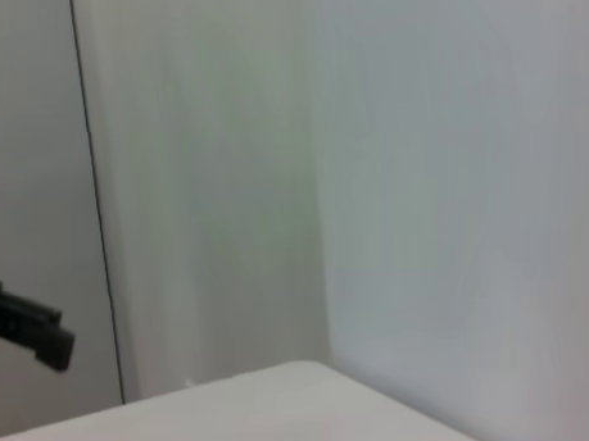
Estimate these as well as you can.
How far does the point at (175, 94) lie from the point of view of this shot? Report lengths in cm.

149.4

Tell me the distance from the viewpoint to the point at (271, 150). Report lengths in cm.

121.7

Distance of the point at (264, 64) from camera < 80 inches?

yes

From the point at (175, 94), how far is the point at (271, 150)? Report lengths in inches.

14.3

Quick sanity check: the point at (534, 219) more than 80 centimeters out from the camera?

no

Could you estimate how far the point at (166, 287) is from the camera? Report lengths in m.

1.692

